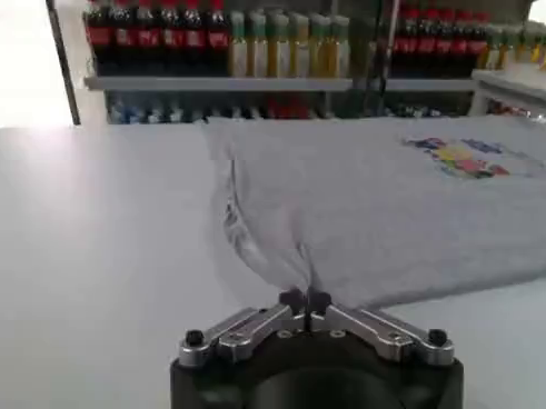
What's the camera's distance to the spot at pixel (340, 139)? Use a full sentence.

Along the camera's viewing axis, the spot at pixel (340, 139) is 505 mm out.

What's the 3D distance the spot at pixel (340, 139) to the spot at pixel (127, 270)? Use a full sentence.

The distance separating the spot at pixel (340, 139) and the spot at pixel (127, 270) is roughly 347 mm.

Range to the spot at pixel (127, 270)? Use a full sentence.

The spot at pixel (127, 270) has a depth from the camera of 247 mm.

Give the depth of the spot at pixel (188, 67) relative to the camera. Use a full sentence.

The distance between the camera and the spot at pixel (188, 67) comes out to 1224 mm.

